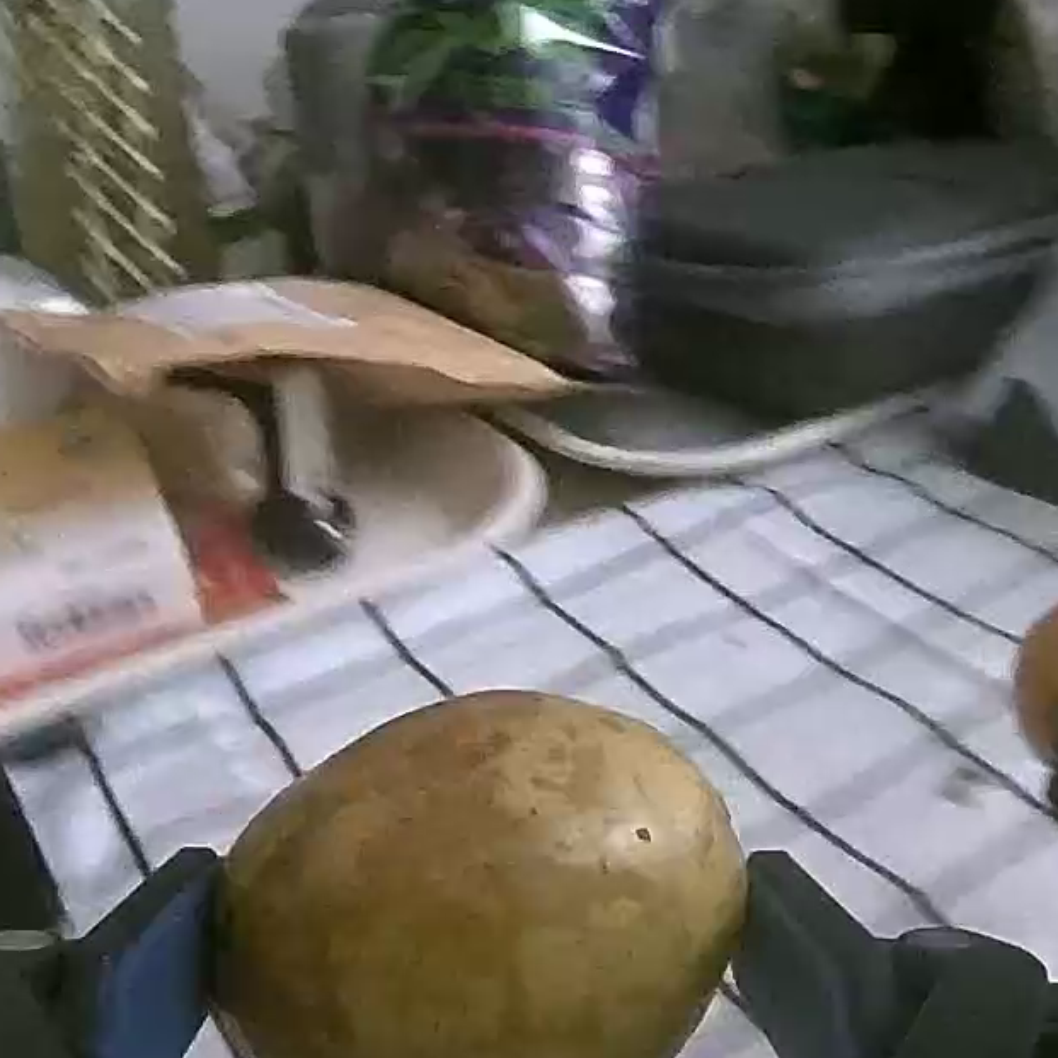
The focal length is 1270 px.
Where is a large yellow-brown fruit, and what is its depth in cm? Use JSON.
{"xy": [483, 919], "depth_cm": 11.7}
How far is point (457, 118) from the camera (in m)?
0.43
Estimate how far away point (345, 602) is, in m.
0.37
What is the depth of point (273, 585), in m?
0.39
